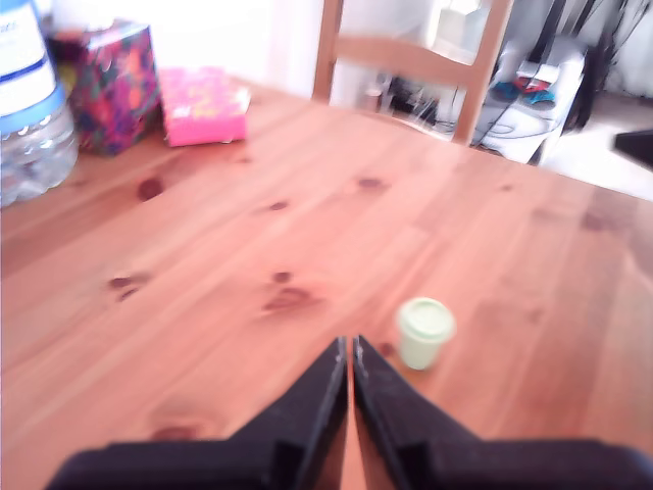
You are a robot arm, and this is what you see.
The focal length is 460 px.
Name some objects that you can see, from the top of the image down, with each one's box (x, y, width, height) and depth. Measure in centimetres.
wooden chair: [313, 0, 199, 145]; 80.7 cm
clear plastic water bottle: [0, 0, 78, 206]; 42.6 cm
colorful patterned box: [48, 20, 112, 135]; 46.2 cm
colorful patterned box: [158, 67, 92, 79]; 54.1 cm
pale green cup: [397, 297, 59, 73]; 29.8 cm

